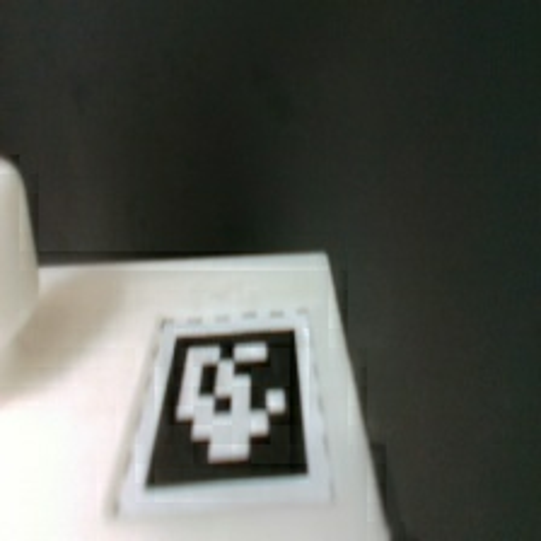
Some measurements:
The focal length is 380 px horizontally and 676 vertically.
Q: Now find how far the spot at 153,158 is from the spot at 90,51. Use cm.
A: I'd say 2.7 centimeters.
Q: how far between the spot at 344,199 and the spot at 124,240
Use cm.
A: It's about 8.1 centimeters.
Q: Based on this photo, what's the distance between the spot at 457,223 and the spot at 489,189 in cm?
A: Approximately 1.2 centimeters.
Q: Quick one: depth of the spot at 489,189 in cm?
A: 13.8 centimeters.
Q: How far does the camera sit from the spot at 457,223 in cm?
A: I'd estimate 14.1 centimeters.
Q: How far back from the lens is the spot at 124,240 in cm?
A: Its depth is about 14.1 centimeters.
